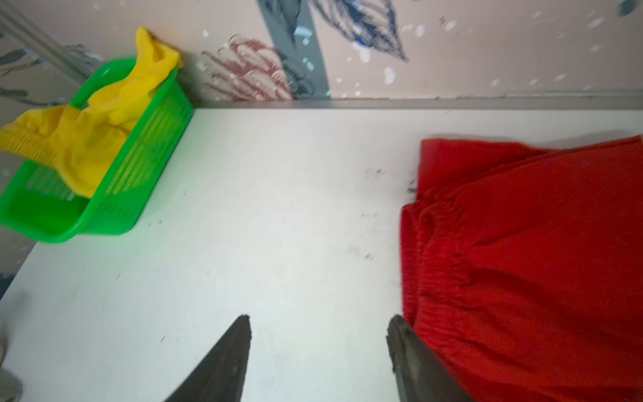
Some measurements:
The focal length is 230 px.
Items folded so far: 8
Operator: What distance separates the spot at pixel (521, 261) from the camera?
Robot: 244 millimeters
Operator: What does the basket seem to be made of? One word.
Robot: Plastic
Operator: Depth reading at point (103, 183)?
Robot: 361 millimeters
Operator: Tell me whether point (152, 274) is closer to the camera than point (444, 311).
Robot: no
Operator: Can you estimate how far the spot at pixel (521, 261) is from point (103, 183)?
Robot: 584 millimeters
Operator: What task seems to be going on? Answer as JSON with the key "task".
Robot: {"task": "folding or sorting cloth items"}
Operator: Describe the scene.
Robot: A white tabletop has a folded red cloth on the right and a green basket holding something yellow at the upper left. Two dark gripper fingers reach in from the bottom edge. Behind the table is a pale surface with a leafy pattern and blue-grey shapes.
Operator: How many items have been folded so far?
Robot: So far, 8 items have been folded.
